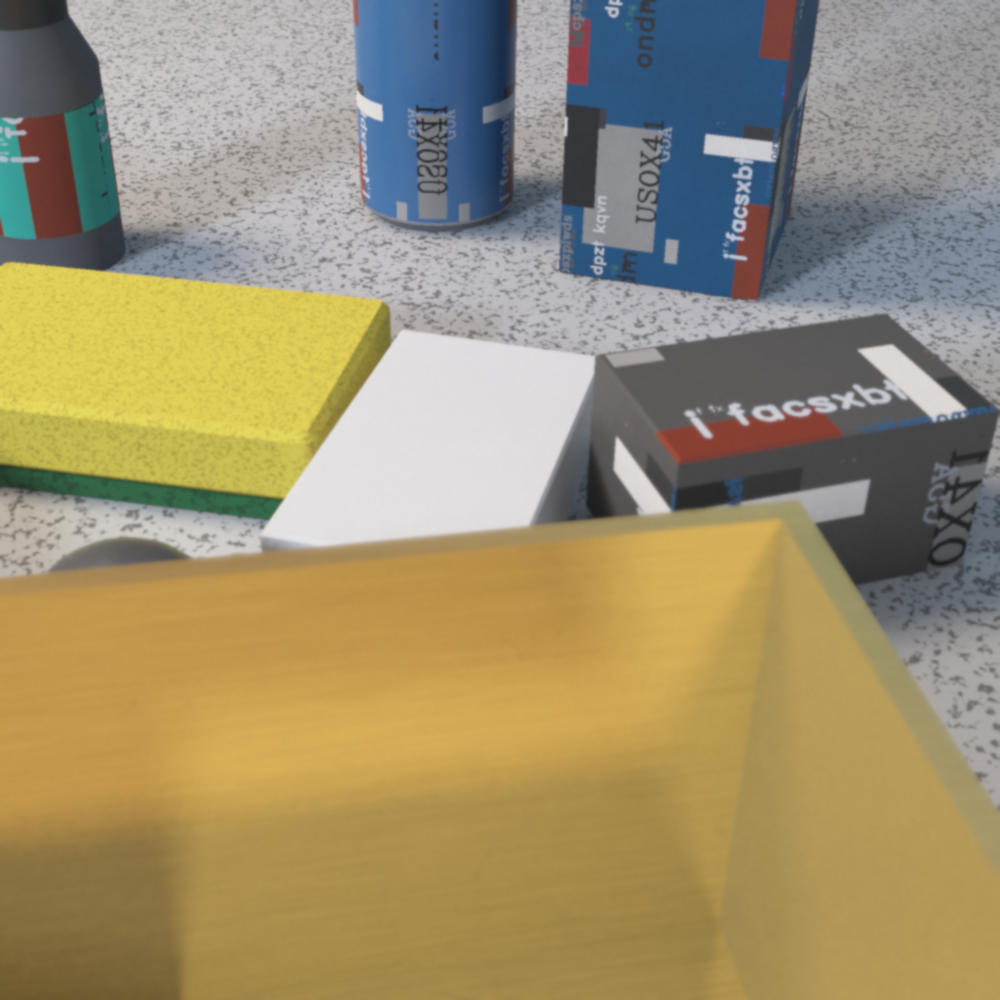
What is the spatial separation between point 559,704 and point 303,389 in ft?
0.52

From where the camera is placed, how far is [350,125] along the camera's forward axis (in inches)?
22.18

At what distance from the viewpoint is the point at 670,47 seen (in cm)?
40.4

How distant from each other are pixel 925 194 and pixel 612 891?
359 mm

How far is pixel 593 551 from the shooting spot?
0.19 m

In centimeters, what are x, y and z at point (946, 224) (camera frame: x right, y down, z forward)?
(15.4, -9.5, 49.1)

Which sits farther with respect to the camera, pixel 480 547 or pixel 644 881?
pixel 644 881

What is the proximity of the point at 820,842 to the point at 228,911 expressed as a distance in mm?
89

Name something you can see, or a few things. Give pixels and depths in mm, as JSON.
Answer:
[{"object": "sponge", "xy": [174, 385], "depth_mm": 341}]

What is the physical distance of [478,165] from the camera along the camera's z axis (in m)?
0.47

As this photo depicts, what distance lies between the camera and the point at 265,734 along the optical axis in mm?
197

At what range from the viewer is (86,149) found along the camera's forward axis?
1.405ft

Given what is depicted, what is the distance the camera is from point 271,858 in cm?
21.1

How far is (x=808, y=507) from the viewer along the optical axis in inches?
11.91

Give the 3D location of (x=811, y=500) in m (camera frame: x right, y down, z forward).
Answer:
(0.066, 0.000, 0.302)

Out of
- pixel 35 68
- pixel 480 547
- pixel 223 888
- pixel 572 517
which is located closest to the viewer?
pixel 480 547

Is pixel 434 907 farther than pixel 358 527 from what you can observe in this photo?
No

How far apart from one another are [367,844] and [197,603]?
5.3cm
